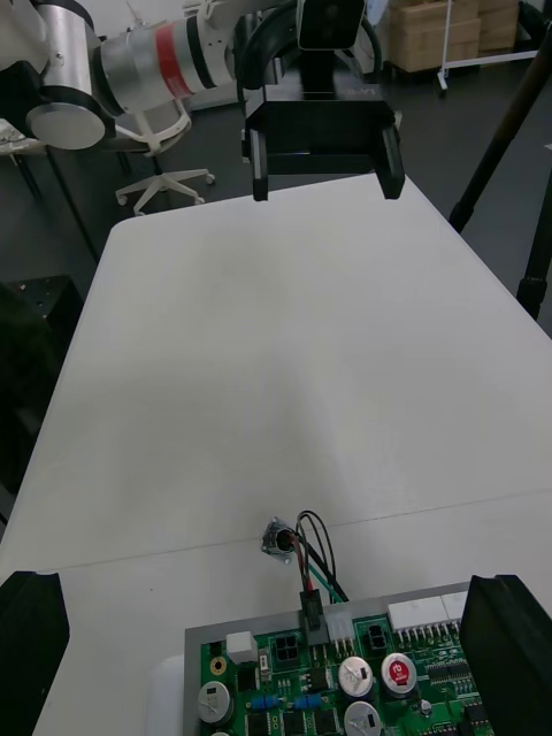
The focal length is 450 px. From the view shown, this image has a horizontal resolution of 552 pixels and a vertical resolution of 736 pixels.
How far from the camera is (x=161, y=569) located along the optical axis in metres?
0.460

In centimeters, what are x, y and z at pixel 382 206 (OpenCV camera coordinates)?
(24.4, -35.3, 97.6)

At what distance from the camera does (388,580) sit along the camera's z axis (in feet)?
1.369

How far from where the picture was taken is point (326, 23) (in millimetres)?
316

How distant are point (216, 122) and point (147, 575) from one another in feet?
15.231

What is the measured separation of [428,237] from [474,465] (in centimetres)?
51.3

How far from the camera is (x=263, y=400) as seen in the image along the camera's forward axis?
2.007 feet

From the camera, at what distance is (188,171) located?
3.163 metres

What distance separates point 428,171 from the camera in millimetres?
2956

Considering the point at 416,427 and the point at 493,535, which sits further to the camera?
the point at 416,427

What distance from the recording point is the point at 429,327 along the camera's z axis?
0.666 m

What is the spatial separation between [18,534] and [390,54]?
18.048 ft

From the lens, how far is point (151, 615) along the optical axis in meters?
0.428

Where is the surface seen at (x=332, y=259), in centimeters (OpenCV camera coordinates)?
(11.9, -20.6, 84.8)

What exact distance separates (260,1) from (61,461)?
54.6 centimetres

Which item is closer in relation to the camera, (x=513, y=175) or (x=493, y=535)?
(x=493, y=535)

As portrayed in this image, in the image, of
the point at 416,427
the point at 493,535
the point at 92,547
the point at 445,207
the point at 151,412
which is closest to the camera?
the point at 493,535

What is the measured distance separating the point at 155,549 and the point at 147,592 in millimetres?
45

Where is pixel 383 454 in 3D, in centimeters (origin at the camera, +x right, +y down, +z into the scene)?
(13.1, 9.8, 51.8)

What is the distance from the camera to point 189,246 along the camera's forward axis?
0.978 metres

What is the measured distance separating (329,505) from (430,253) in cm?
53.3

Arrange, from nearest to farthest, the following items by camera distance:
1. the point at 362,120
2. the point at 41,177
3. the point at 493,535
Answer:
the point at 362,120 < the point at 493,535 < the point at 41,177

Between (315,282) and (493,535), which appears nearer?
(493,535)
